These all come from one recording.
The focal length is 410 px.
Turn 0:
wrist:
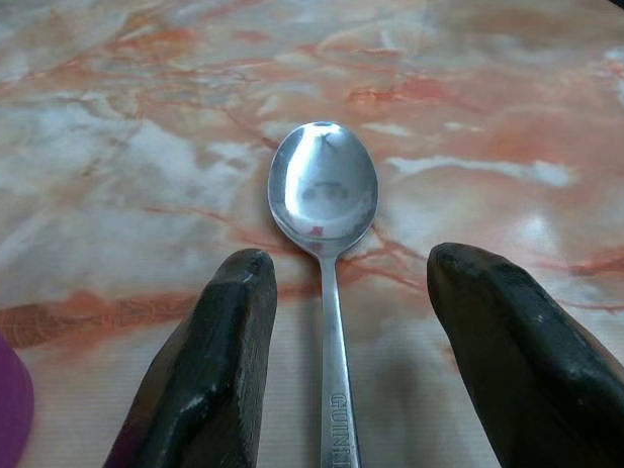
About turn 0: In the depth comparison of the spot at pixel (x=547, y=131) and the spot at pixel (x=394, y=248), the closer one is the spot at pixel (x=394, y=248).
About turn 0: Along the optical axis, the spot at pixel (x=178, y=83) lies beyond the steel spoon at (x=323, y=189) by 70 mm.
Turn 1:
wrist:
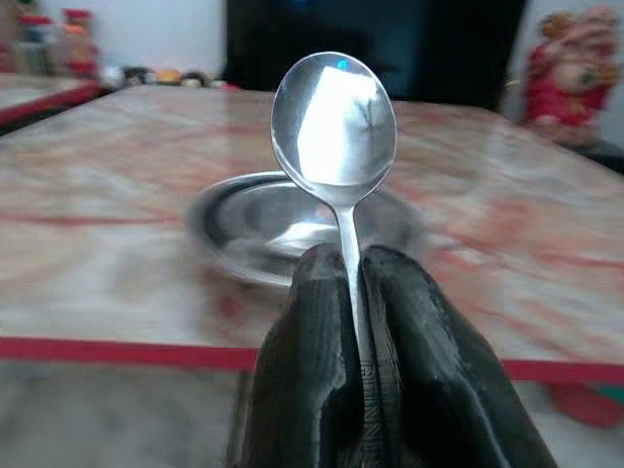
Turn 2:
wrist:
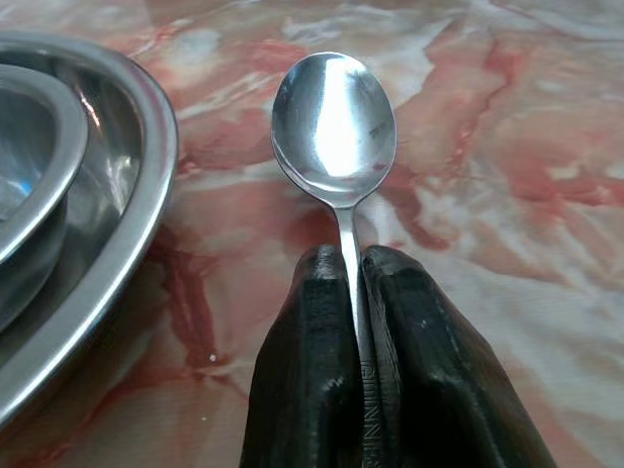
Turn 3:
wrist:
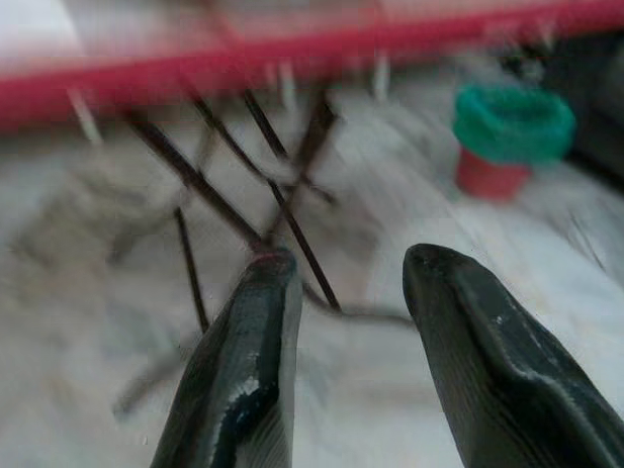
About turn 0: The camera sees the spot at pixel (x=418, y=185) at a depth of 151 mm.
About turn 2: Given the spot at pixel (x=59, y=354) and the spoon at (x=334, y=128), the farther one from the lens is the spoon at (x=334, y=128).
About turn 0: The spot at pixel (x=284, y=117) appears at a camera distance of 186 mm.
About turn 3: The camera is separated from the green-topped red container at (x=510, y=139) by 967 mm.
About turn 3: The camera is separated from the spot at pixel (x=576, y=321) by 862 mm.
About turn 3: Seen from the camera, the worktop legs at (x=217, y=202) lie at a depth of 514 mm.
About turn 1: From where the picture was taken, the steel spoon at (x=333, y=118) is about 126 mm away.
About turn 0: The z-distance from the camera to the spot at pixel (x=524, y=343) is 62 mm.
